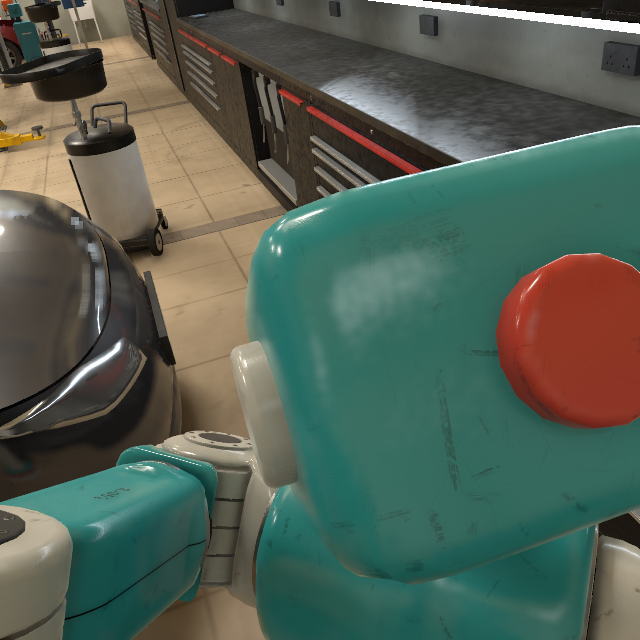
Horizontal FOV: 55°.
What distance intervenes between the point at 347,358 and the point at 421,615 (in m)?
0.177

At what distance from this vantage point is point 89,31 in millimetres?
14469

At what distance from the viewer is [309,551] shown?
30.0 centimetres

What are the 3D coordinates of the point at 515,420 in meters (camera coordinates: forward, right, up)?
(0.153, 0.049, -0.025)

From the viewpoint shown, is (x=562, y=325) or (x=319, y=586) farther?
(x=319, y=586)

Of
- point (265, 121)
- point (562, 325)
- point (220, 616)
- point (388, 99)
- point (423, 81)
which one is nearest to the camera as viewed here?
point (562, 325)

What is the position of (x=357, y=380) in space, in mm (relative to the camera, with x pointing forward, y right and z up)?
(151, 9, -15)

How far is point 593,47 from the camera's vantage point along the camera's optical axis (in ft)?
6.867

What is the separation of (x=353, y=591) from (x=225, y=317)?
9.655ft

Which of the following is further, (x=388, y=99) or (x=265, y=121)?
(x=265, y=121)

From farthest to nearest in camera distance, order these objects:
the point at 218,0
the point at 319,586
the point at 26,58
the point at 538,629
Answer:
the point at 26,58, the point at 218,0, the point at 319,586, the point at 538,629

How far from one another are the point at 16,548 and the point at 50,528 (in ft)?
0.073

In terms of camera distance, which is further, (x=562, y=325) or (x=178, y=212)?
(x=178, y=212)

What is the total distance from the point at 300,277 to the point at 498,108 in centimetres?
235.7

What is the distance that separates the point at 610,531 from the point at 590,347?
5.873ft

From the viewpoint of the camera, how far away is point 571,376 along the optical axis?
144 millimetres

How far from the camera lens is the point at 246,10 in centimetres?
633.8

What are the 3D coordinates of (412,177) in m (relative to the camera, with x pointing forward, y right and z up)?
(0.168, 0.026, 0.039)

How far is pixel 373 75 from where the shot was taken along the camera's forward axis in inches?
118.68

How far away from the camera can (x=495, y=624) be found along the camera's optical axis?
262mm

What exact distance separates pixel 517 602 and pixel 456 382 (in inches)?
6.30

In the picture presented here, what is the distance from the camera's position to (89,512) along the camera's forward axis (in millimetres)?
252

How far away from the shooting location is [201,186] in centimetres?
494.6
